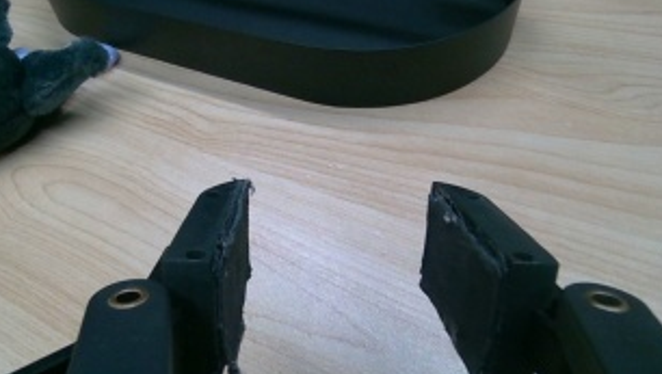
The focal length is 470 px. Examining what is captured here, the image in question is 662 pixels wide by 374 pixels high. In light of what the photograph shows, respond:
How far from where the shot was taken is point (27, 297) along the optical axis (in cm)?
15.6

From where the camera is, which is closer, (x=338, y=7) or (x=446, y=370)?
(x=446, y=370)

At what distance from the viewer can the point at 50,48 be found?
0.267m

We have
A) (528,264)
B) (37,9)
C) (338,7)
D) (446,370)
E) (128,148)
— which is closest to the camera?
(528,264)

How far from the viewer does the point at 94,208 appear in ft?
0.599

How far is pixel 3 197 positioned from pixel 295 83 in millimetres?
136

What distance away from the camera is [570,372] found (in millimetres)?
68

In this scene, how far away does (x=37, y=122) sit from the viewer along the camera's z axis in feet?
0.725

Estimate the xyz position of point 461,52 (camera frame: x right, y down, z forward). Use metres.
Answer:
(0.055, -0.057, 0.205)

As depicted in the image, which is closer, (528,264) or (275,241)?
(528,264)

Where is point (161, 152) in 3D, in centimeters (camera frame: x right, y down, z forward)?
(-7.5, -1.5, 20.2)

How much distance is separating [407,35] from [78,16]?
182 mm

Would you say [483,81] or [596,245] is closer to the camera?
[596,245]

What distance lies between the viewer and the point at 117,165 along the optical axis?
7.80 inches

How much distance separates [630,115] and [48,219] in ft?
0.795

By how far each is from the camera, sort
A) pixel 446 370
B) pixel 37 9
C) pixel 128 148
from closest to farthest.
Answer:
pixel 446 370
pixel 128 148
pixel 37 9

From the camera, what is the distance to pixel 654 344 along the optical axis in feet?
0.205

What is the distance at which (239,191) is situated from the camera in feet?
0.327

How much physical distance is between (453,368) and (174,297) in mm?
95

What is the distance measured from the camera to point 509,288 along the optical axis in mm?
76

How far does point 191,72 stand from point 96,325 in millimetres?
201

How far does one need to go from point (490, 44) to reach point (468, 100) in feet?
0.085

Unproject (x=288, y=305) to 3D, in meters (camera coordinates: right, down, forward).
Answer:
(-0.014, 0.039, 0.151)
